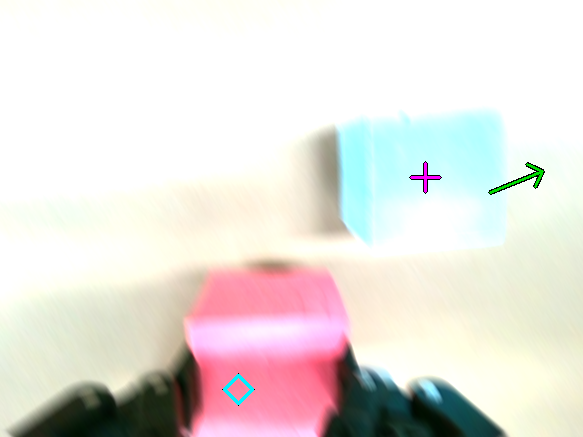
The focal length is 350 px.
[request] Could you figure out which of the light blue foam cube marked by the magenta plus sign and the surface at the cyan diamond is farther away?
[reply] The light blue foam cube marked by the magenta plus sign, by depth.
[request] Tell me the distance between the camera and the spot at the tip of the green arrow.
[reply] 21.8 cm from the camera.
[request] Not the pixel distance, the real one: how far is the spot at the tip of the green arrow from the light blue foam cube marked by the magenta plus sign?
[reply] About 11.7 cm.
